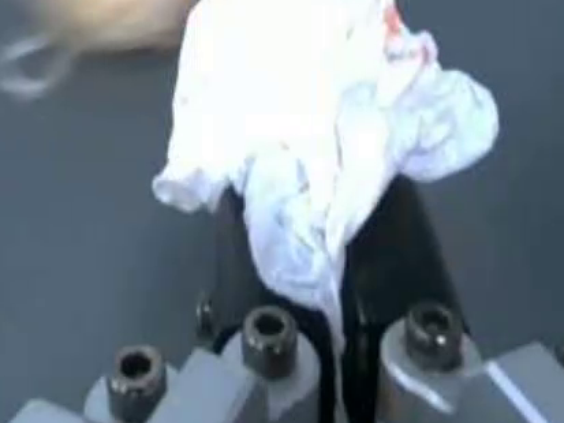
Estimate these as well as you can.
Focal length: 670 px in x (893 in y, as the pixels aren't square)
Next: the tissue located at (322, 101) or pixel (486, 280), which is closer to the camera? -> the tissue located at (322, 101)
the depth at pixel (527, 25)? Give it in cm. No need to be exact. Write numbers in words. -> twenty-six centimetres
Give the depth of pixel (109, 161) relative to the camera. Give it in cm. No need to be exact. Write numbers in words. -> twenty-four centimetres
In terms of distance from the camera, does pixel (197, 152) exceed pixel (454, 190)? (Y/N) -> N
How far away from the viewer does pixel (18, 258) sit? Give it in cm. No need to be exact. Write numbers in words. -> twenty-two centimetres
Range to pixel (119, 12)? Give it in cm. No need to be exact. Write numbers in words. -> twenty-four centimetres
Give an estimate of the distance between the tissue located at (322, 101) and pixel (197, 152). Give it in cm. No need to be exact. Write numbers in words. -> two centimetres
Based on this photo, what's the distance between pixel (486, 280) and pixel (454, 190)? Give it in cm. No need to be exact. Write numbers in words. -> three centimetres
